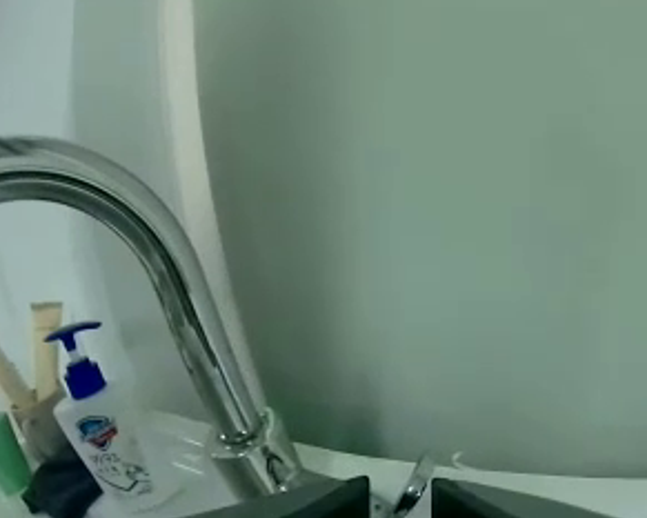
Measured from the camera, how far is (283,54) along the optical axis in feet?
1.172

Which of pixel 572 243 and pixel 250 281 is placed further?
pixel 250 281

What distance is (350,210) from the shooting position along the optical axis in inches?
13.39

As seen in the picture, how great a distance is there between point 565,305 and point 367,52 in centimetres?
29.3

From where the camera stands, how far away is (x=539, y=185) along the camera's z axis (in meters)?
0.233

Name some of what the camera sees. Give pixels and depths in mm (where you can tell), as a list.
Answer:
- soap bottle [105,425]: 234 mm
- tap [27,167]

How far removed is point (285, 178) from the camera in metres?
0.381

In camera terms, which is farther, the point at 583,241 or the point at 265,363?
the point at 265,363

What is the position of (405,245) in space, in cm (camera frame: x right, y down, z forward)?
(7.7, -1.4, 31.1)

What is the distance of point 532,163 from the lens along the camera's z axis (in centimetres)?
23.4

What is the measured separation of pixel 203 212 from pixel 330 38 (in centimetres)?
26.2

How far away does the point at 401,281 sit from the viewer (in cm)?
32.1

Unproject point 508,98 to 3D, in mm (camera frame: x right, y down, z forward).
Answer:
(141, -136, 237)

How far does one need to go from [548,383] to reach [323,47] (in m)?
0.397

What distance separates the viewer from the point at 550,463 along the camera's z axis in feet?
0.826

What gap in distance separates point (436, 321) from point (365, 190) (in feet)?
0.476

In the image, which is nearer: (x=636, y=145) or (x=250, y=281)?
(x=636, y=145)

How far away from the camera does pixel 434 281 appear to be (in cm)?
30.0
